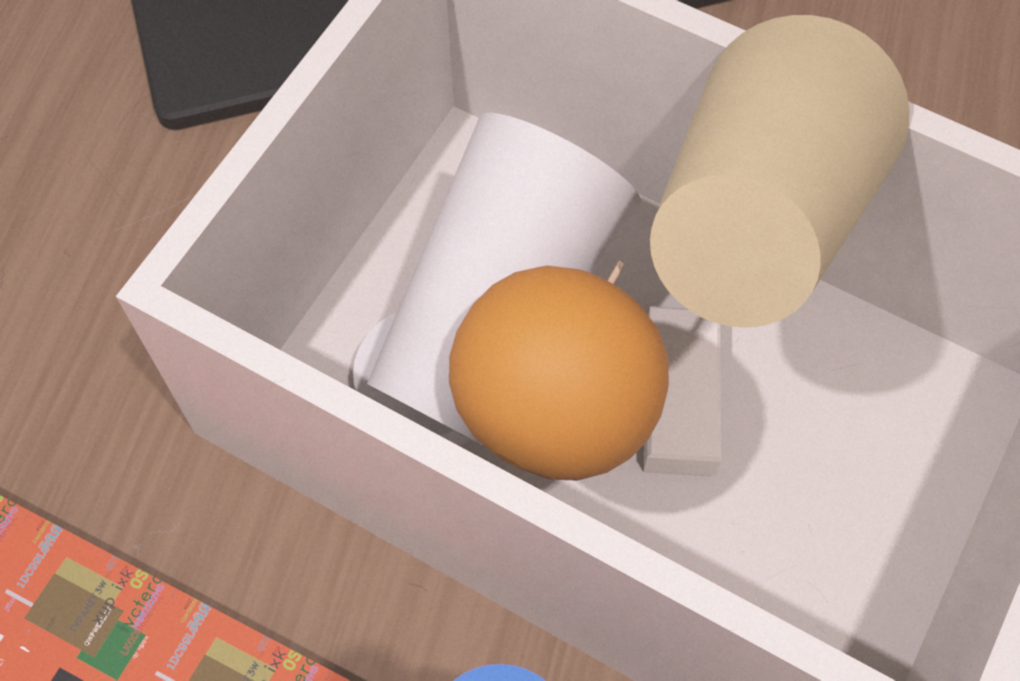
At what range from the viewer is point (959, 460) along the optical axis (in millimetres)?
532

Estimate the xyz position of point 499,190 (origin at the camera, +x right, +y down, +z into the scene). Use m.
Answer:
(-0.004, -0.052, 0.462)

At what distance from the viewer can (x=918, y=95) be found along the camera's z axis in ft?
2.012

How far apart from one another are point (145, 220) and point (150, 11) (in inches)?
4.22

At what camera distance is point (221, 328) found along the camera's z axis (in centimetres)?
42.7

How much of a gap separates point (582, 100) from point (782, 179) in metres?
0.183

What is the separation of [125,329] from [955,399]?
1.139 feet

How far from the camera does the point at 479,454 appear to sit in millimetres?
533

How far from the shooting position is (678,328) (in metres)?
0.537

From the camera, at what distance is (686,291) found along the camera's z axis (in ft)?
1.335

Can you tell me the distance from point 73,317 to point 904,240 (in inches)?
13.53

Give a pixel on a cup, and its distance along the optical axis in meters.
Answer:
(494, 235), 0.460 meters

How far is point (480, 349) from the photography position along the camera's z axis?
409 mm

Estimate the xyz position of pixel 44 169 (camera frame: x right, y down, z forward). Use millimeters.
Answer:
(-210, -77, 596)

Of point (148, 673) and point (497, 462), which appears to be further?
point (497, 462)

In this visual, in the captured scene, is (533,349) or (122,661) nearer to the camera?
(533,349)

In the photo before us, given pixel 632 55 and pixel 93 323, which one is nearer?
pixel 632 55

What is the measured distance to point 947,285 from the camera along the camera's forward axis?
1.719 ft
